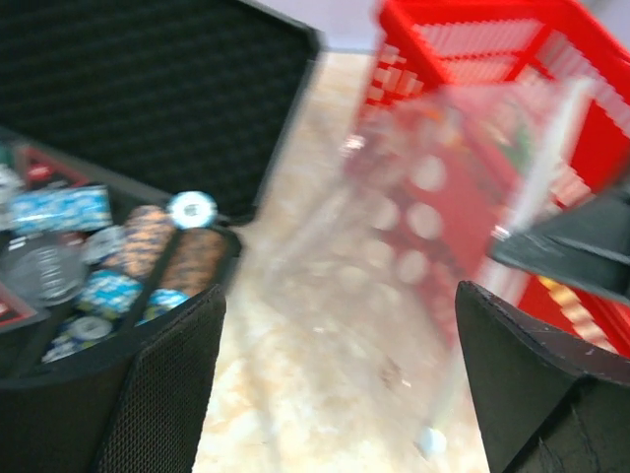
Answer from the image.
depth of the surface at (477, 108)
(in cm)
roughly 30.2cm

depth of the surface at (14, 92)
(in cm)
roughly 42.7cm

depth of the surface at (150, 82)
(in cm)
roughly 43.4cm

depth of the surface at (255, 105)
(in cm)
roughly 44.1cm

